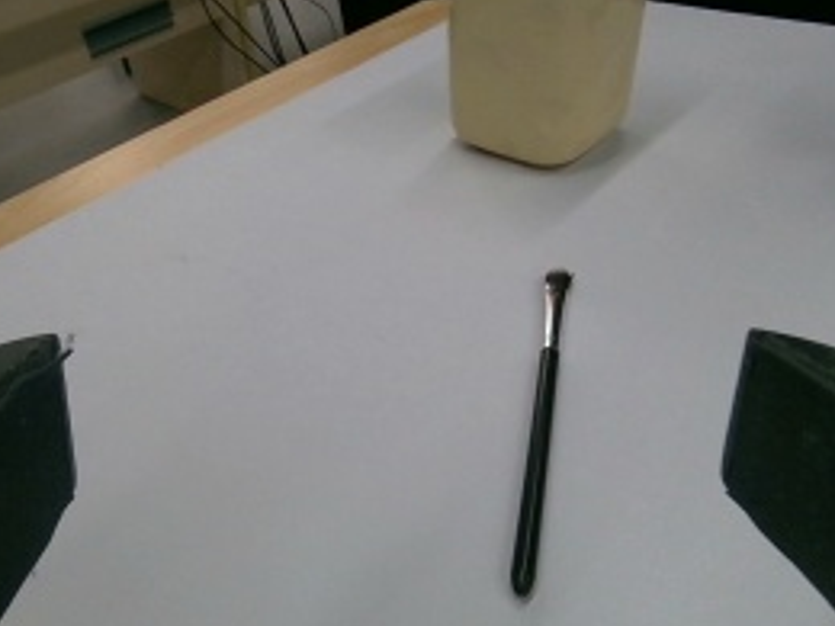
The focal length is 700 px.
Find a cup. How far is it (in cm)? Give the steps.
Location: (547, 40)
Edges: (451, 49), (637, 49)
Size in pixels = 637 - 451 = 186 px
Physical size ≈ 9.7 cm
Distance = focal length · physical size / size in pixels = 700 · 9.7 / 186 = 36.5 cm
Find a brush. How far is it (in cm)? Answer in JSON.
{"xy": [541, 428], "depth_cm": 24.6}
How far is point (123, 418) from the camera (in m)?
0.283
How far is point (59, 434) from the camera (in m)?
0.087
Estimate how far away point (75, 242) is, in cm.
38.9
